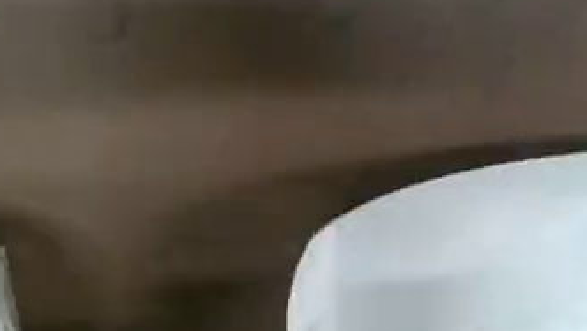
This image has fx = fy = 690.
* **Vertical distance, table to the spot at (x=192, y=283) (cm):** 0
